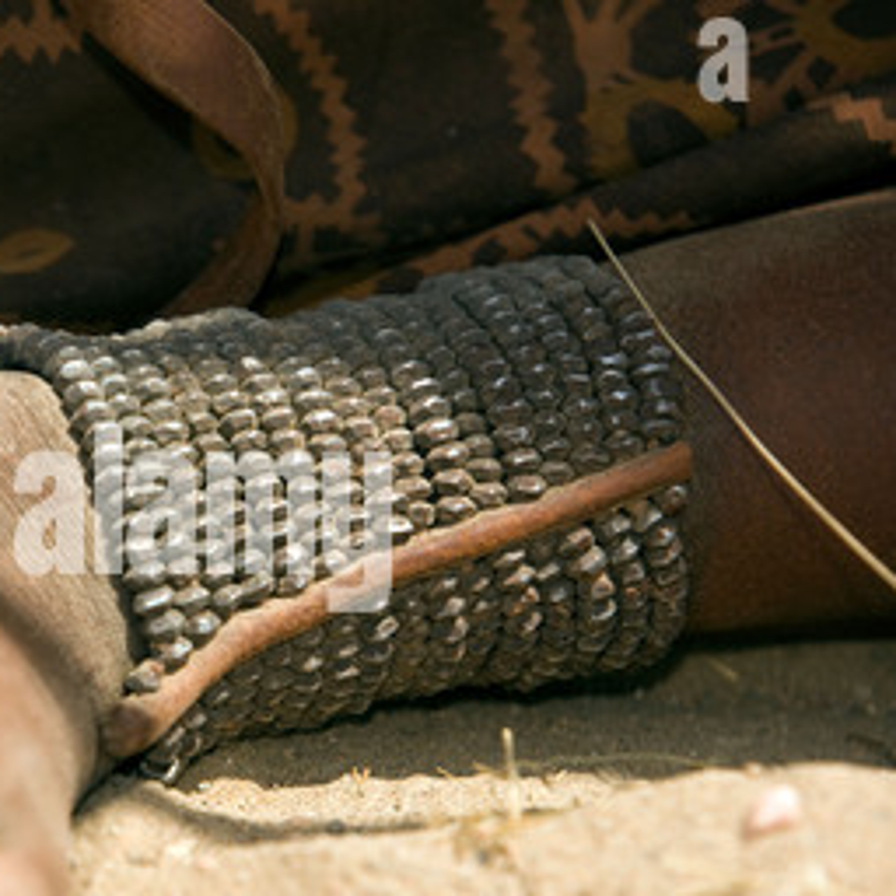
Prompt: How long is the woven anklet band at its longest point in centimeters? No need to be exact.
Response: About 12 centimeters.

